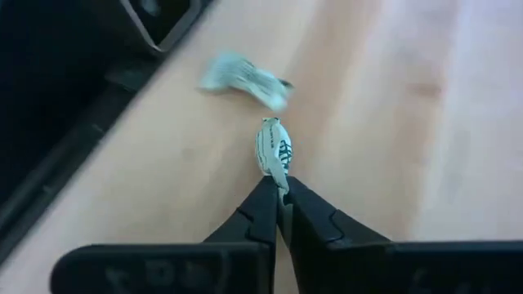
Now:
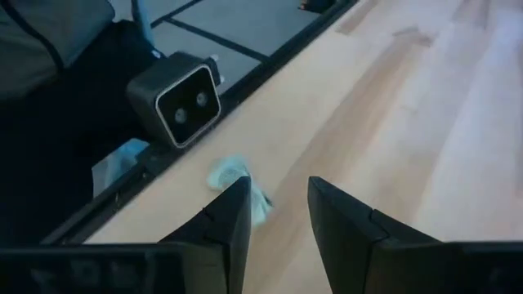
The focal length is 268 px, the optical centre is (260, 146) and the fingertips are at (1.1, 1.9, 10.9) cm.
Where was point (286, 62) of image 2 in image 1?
out of view
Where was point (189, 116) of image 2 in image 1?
[161, 5]
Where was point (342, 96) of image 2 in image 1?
out of view
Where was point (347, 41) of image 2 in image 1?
out of view
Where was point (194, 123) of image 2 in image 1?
[169, 16]
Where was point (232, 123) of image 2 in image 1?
[213, 17]
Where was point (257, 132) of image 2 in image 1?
[248, 20]
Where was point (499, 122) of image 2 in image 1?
out of view
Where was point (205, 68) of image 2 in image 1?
out of view
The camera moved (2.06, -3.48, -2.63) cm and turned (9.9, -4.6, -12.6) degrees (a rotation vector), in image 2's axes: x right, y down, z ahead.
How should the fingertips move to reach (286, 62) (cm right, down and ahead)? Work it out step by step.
In image 1: out of view, so can't triangulate
Estimated depth ≈ 24.4 cm
Right of the camera = (x - centre x) · depth / focal length = (286 - 260) · 24.4 / 268 = 2.4 cm
Down from the camera = (y - centre y) · depth / focal length = (62 - 146) · 24.4 / 268 = -7.6 cm
Offset = (right, down, depth) - fingertips = (2.4, -7.6, 24.4) - (1.1, 1.9, 10.9) = (1.3, -9.5, 13.5) cm
Between the fingers? no
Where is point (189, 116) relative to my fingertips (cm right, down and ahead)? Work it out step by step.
In image 1: (161, 5)
Lens distortion: small
With the camera's turn undone = (161, 5) rotated by (-9.9, 4.6, 12.6) degrees = (216, 48)
Parallax in y = 48 - 116 = -68 px
Pixels from centre = 48 - 146 = -98 px
Depth = (focal length · move down - pixels from centre · move ahead) / parallax = (268 · (-3.48) - (-98) · (-2.63)) / (-68) = (-932.64 - 257.74) / (-68) = -1190.38 / (-68) = 17.5 cm
Right of the camera = (x - centre x) · depth / focal length = (189 - 260) · 17.5 / 268 = -4.6 cm
Down from the camera = (y - centre y) · depth / focal length = (116 - 146) · 17.5 / 268 = -2.0 cm
Offset = (right, down, depth) - fingertips = (-4.6, -2.0, 17.5) - (1.1, 1.9, 10.9) = (-5.7, -3.9, 6.6) cm
Between the fingers? no
